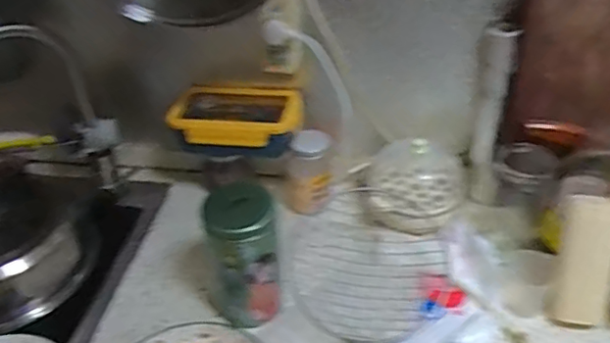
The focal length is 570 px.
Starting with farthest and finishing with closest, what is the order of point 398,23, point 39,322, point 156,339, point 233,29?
1. point 233,29
2. point 398,23
3. point 39,322
4. point 156,339

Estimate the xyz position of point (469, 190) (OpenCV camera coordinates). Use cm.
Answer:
(26.1, 3.0, 91.7)

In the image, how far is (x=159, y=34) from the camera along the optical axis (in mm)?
903

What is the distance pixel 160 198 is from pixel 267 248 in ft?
1.160

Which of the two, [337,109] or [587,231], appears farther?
[337,109]

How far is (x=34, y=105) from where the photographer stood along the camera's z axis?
3.452ft

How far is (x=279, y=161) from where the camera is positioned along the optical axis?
3.061 ft

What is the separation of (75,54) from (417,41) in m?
0.535

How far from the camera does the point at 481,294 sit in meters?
0.799

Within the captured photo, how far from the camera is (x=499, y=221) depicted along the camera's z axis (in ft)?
2.955

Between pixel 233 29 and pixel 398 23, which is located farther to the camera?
pixel 233 29

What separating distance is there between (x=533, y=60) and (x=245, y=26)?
1.522ft

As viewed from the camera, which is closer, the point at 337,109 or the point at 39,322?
the point at 39,322

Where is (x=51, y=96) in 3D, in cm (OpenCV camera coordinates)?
(-46.0, -13.6, 102.9)

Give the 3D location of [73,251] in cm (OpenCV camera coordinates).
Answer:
(-34.2, 11.8, 83.9)

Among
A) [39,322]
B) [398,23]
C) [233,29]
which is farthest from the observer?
[233,29]

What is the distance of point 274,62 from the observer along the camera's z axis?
0.887 meters

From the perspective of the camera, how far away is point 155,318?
0.805 meters

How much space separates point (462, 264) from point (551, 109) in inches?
10.57

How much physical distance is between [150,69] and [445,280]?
2.002 feet

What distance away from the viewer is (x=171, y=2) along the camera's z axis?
749 mm

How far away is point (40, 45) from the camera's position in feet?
2.770

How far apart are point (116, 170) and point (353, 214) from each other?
0.456 m
